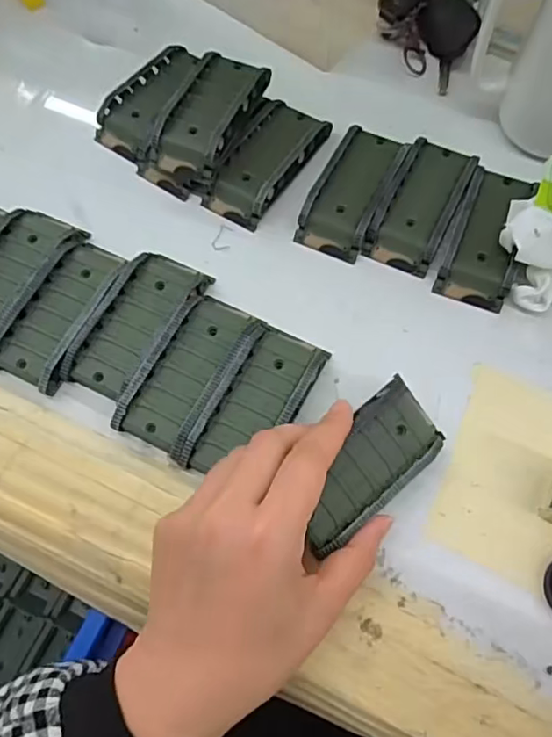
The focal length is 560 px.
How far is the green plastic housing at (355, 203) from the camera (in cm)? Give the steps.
Opposite edges: (375, 135), (319, 251)
Physical span ≈ 8.4 cm
Apparent span = √((375 - 319)² + (251 - 135)²) = 129 px
Depth = focal length · physical span / apparent span = 560 · 8.4 / 129 = 36.5 cm
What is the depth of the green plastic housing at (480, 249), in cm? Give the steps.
Opposite edges: (505, 176), (464, 303)
Physical span ≈ 8.4 cm
Apparent span = √((505 - 464)² + (303 - 176)²) = 133 px
Depth = focal length · physical span / apparent span = 560 · 8.4 / 133 = 35.4 cm
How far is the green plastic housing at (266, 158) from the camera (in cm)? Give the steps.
Opposite edges: (303, 113), (222, 217)
Physical span ≈ 8.8 cm
Apparent span = √((303 - 222)² + (217 - 113)²) = 132 px
Depth = focal length · physical span / apparent span = 560 · 8.8 / 132 = 37.3 cm
